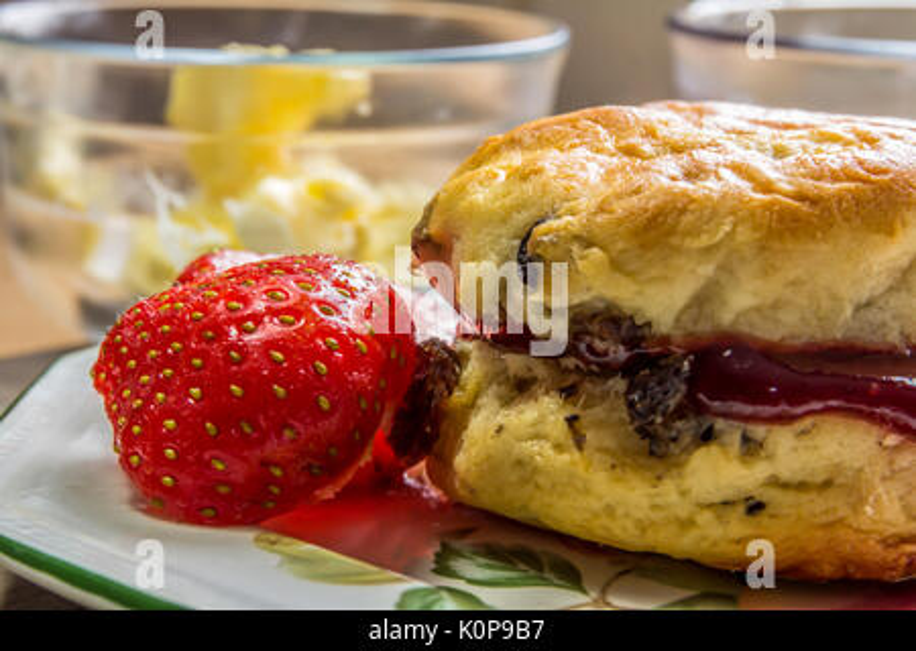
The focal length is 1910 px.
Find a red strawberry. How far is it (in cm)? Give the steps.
Position in the image: (253, 387)
Opposite edges: (119, 448), (408, 318)
Apparent size = √((408 − 119)² + (448 − 318)²) = 317 px
Actual size ≈ 3.3 cm
Distance = focal length × actual size ÷ apparent size = 1910 × 3.3 ÷ 317 = 19.9 cm
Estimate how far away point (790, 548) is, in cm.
19.3
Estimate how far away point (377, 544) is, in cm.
20.0
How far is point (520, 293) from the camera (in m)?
0.195
